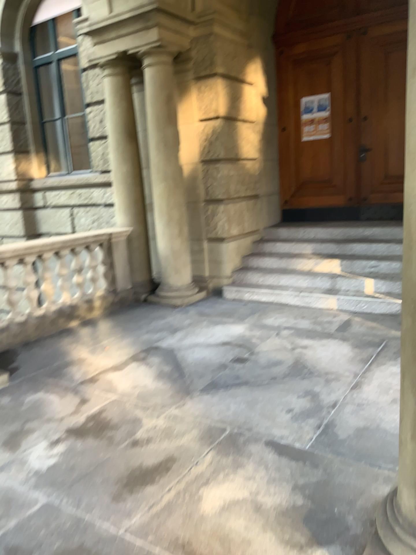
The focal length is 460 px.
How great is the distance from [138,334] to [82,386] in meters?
1.23

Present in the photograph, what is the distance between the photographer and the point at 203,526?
2.06 metres

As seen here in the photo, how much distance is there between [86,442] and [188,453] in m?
0.65

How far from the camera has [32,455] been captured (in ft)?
8.91

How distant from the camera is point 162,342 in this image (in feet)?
14.7

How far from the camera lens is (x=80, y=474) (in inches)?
98.3

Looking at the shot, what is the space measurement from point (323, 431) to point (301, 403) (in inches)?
14.5

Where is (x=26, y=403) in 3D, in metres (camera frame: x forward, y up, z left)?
(3.38, -0.96, 1.32)

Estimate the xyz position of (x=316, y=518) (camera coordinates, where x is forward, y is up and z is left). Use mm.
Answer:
(2062, -1097, -486)

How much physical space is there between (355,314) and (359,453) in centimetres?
258

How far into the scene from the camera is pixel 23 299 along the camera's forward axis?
500 cm

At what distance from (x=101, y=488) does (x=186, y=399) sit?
1010 millimetres

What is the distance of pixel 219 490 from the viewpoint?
90.4 inches

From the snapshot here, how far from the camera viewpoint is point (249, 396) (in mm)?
3248

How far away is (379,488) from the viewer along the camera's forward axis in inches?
87.1

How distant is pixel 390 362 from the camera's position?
12.0ft

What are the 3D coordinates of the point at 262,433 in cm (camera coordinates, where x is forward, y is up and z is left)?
(277, -97, -33)
